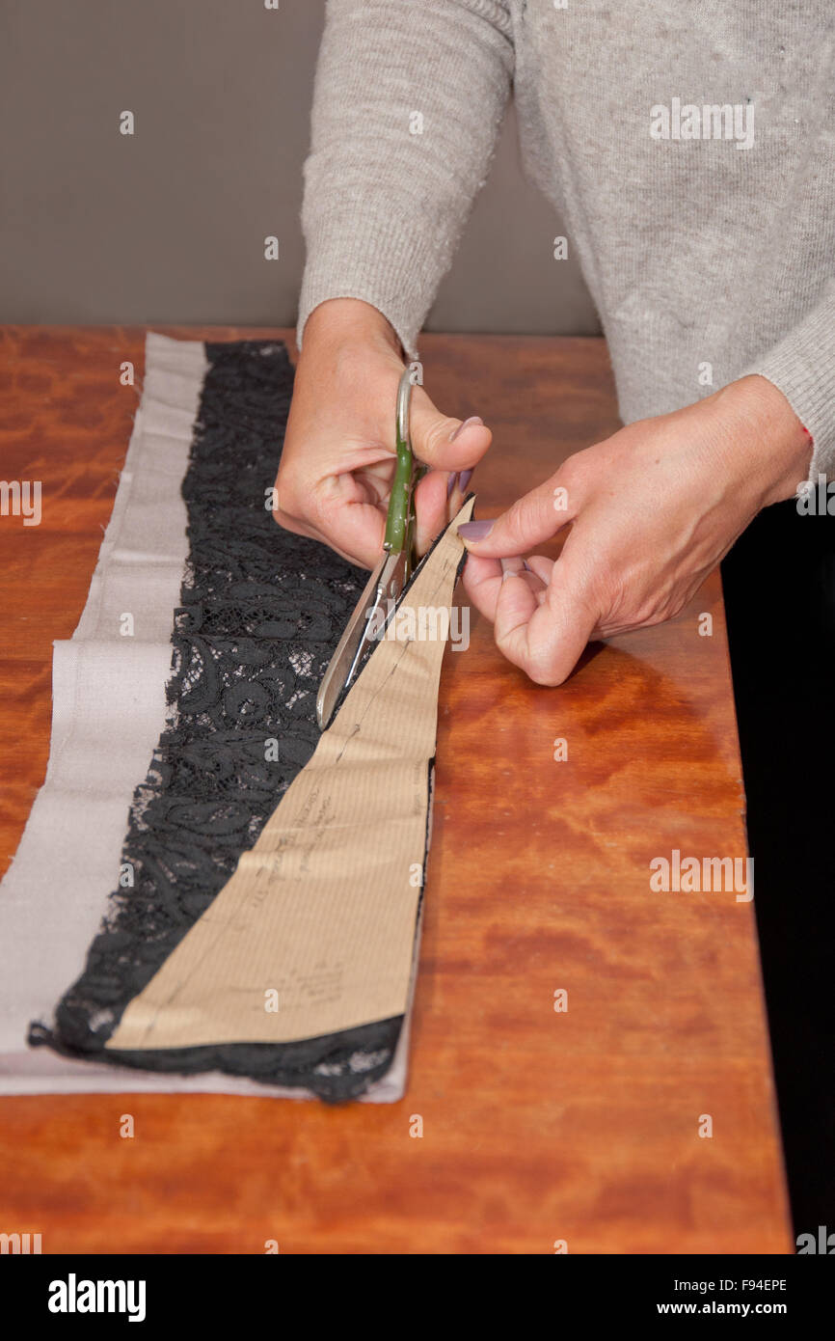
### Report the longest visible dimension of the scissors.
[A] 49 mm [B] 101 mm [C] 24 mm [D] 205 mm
D

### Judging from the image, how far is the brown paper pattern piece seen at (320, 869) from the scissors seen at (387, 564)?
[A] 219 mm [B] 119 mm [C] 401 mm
A

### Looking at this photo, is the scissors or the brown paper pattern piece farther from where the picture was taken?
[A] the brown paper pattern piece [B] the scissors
B

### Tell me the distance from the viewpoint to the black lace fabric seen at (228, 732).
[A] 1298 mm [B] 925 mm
B

